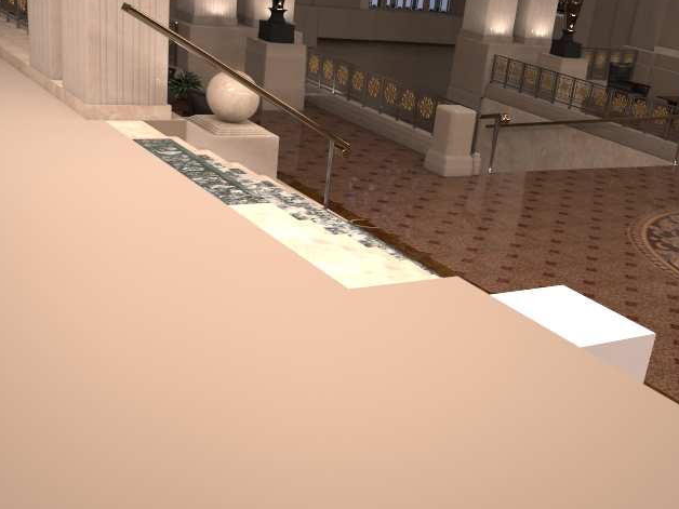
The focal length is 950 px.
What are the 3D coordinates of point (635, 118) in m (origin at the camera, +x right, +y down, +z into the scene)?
(4.64, -2.13, 15.01)

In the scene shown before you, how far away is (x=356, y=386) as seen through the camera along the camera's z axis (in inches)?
164

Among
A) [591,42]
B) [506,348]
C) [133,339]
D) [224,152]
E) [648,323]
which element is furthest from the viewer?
[591,42]

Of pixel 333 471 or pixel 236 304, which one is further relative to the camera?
pixel 236 304

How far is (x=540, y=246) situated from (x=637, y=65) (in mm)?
12625

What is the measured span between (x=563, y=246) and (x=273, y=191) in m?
3.45

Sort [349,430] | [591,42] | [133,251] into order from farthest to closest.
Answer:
[591,42], [133,251], [349,430]

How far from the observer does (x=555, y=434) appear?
12.8 feet

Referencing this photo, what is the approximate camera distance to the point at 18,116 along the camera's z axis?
8.27m

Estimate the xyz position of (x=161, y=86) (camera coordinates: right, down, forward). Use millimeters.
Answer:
(-1537, -1439, 8694)

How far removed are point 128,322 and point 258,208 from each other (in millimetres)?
2140

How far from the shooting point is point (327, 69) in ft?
50.4

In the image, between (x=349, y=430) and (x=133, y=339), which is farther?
(x=133, y=339)

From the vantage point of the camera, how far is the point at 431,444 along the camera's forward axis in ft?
12.2

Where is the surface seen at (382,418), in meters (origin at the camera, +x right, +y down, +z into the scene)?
(0.18, 0.68, 3.89)

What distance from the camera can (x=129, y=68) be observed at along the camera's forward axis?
8.50 metres

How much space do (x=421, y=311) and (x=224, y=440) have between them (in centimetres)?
175

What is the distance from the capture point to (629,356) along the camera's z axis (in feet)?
18.0

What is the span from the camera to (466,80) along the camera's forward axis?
1884 centimetres

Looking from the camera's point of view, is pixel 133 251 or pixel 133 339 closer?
pixel 133 339

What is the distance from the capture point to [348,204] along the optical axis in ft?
34.2

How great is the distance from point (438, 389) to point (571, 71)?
14543 mm

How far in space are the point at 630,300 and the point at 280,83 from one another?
25.5 feet
